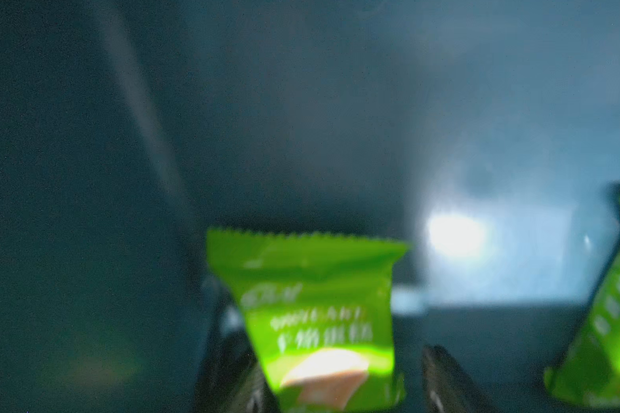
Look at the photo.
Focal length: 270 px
Does the robot need to move its hand up or down, as its camera sees things, to point at the green cookie packet seen at (317, 321)?
Up
